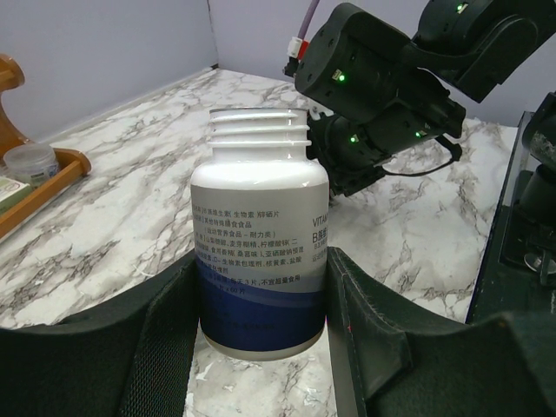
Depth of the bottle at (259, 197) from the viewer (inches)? 4.0 inches
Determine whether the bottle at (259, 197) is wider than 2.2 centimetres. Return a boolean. true
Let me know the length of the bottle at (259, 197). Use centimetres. 8.2 centimetres
